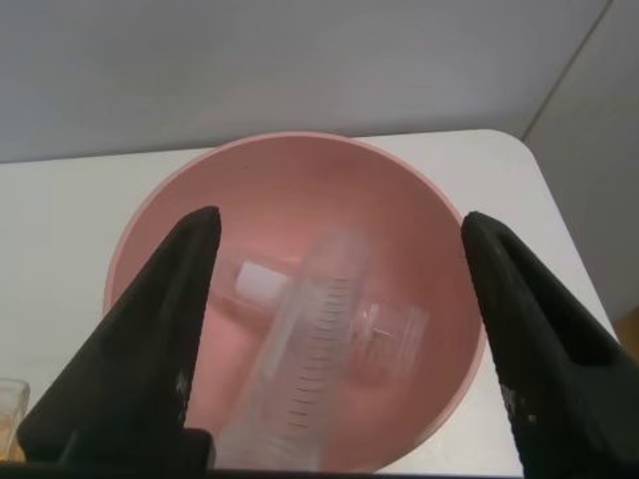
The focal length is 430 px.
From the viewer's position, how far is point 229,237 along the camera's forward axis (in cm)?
22.5

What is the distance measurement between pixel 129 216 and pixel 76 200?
39mm

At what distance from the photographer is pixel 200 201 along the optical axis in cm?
20.7

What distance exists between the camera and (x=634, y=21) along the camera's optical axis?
25.5 centimetres

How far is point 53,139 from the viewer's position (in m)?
0.274

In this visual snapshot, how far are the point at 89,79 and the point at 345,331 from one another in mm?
200

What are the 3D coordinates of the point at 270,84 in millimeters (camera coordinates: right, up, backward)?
(-30, 94, -262)

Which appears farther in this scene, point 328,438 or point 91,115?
point 91,115

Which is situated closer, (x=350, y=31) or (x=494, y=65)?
(x=350, y=31)

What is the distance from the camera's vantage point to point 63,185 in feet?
0.917

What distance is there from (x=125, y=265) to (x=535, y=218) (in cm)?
24.5

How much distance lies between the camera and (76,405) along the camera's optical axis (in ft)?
0.213

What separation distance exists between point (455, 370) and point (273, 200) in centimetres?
12.1

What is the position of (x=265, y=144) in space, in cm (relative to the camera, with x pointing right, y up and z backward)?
(-2.6, 4.6, -21.1)

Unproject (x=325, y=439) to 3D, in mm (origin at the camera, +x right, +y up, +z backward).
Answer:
(2, -84, -180)

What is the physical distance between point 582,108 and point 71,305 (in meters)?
0.361

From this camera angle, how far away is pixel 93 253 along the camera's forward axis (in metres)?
0.256

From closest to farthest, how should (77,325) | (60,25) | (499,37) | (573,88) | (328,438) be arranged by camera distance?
(328,438), (60,25), (77,325), (499,37), (573,88)

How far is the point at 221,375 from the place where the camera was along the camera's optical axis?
8.45 inches

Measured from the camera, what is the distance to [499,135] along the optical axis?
31.7 cm

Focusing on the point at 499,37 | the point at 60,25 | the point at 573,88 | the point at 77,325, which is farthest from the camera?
the point at 573,88

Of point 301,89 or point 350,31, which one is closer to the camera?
point 350,31

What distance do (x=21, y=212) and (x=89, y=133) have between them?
0.066m
